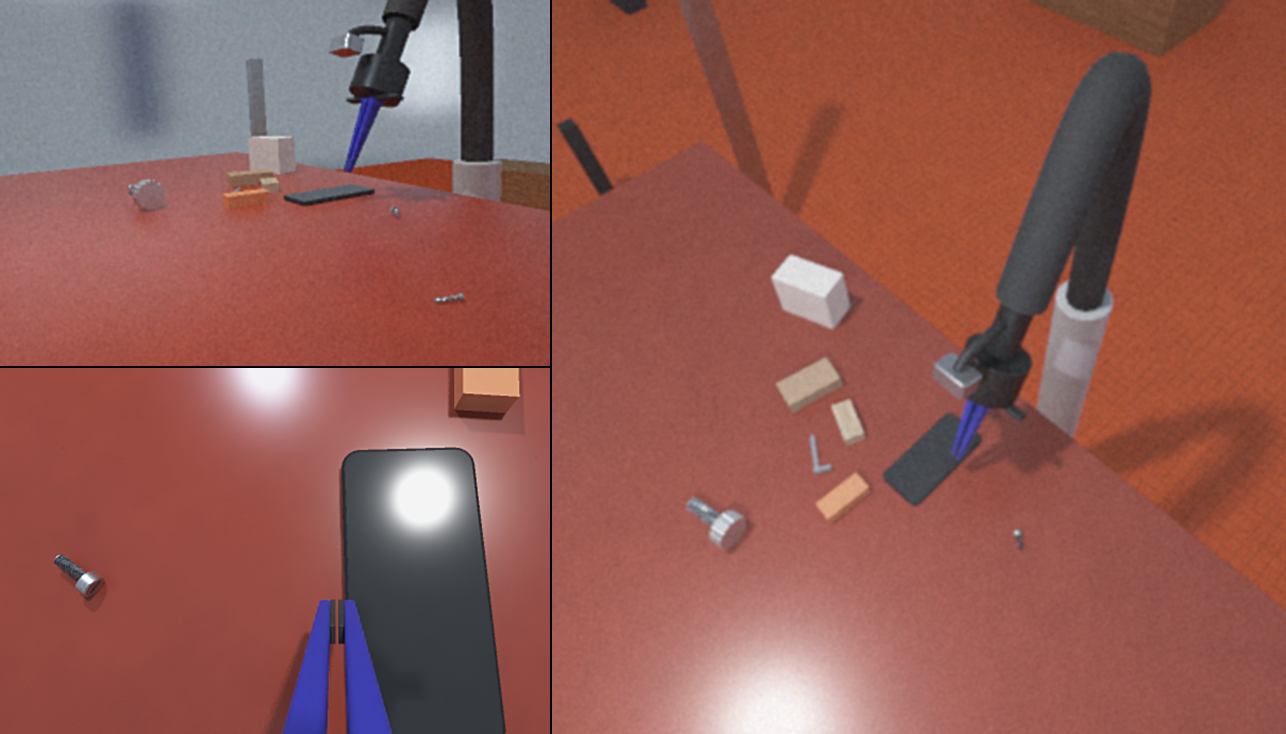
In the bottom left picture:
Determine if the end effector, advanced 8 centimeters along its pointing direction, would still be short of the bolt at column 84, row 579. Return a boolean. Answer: False
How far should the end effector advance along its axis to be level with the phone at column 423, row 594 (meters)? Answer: 0.035 meters
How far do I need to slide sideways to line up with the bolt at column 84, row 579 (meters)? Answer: 0.121 meters to the left
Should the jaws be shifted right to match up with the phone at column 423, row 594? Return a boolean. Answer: True
